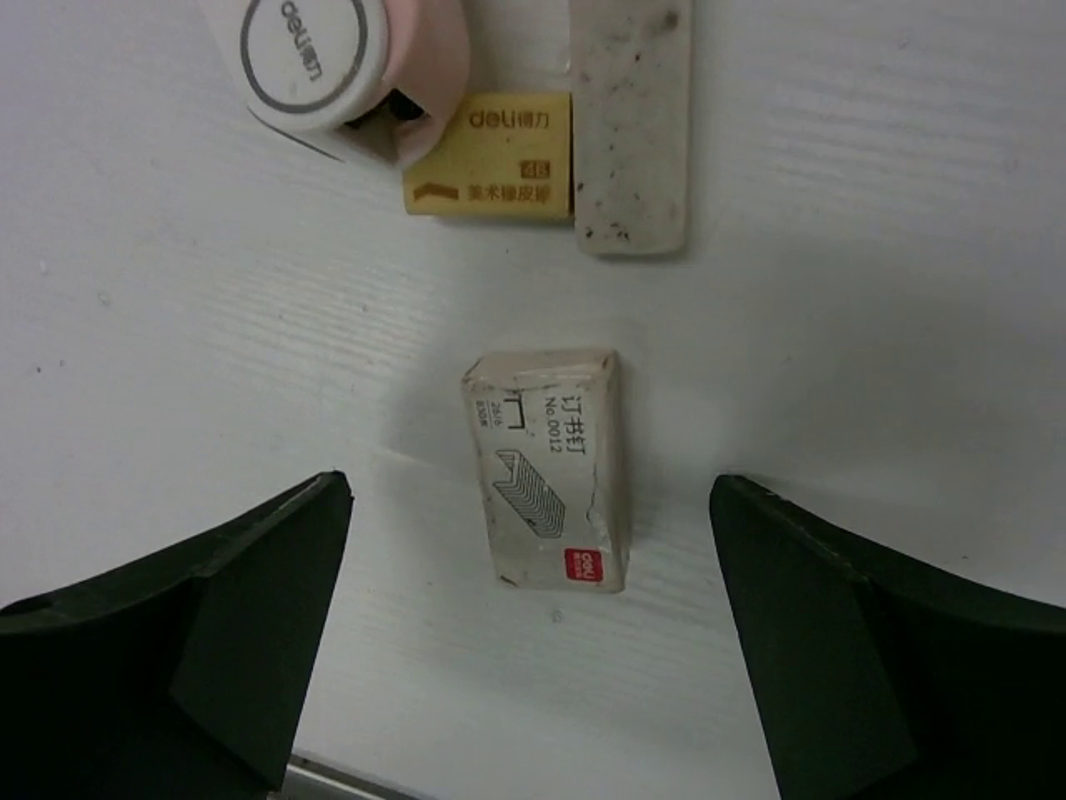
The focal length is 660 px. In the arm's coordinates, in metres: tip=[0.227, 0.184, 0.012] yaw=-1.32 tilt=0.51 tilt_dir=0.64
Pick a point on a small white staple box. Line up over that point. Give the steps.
Small white staple box: pixel (550, 470)
Spot straight below the gripper: (527, 489)
Offset right in the picture ≈ 0.006 m
Offset up in the picture ≈ 0.009 m
Picture right, in the arm's axes = (cos(yaw), sin(yaw)) = (cos(-1.32), sin(-1.32)) = (0.248, -0.969)
Picture up, in the arm's axes = (-sin(yaw), cos(yaw)) = (0.969, 0.248)
Move = offset right × picture right + offset up × picture up = 0.006 × (0.248, -0.969) + 0.009 × (0.969, 0.248) = (0.010, -0.004) m
New position = tip + move = (0.227, 0.184) + (0.010, -0.004) = (0.237, 0.180) m
Length of the move = √(0.010² + (-0.004)²) = 0.011 m
Lined up already (within 0.02 m)? 0.011 < 0.02, so yes
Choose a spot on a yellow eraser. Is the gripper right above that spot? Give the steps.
Yellow eraser: pixel (490, 175)
Spot straight below the gripper: (527, 489)
Offset right in the picture ≈ -0.005 m
Offset up in the picture ≈ 0.067 m
Picture right, in the arm's axes = (cos(yaw), sin(yaw)) = (cos(-1.32), sin(-1.32)) = (0.248, -0.969)
Picture up, in the arm's axes = (-sin(yaw), cos(yaw)) = (0.969, 0.248)
Move = offset right × picture right + offset up × picture up = -0.005 × (0.248, -0.969) + 0.067 × (0.969, 0.248) = (0.064, 0.021) m
New position = tip + move = (0.227, 0.184) + (0.064, 0.021) = (0.291, 0.205) m
Length of the move = √(0.064² + 0.021²) = 0.067 m
Lined up (within 0.02 m)? 0.067 ≥ 0.02, so no
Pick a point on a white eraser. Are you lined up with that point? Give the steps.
White eraser: pixel (632, 125)
Spot straight below the gripper: (527, 489)
Offset right in the picture ≈ 0.019 m
Offset up in the picture ≈ 0.076 m
Picture right, in the arm's axes = (cos(yaw), sin(yaw)) = (cos(-1.32), sin(-1.32)) = (0.248, -0.969)
Picture up, in the arm's axes = (-sin(yaw), cos(yaw)) = (0.969, 0.248)
Move = offset right × picture right + offset up × picture up = 0.019 × (0.248, -0.969) + 0.076 × (0.969, 0.248) = (0.078, 0.000) m
New position = tip + move = (0.227, 0.184) + (0.078, 0.000) = (0.305, 0.184) m
Length of the move = √(0.078² + 0.000²) = 0.078 m
Lined up (within 0.02 m)? 0.078 ≥ 0.02, so no
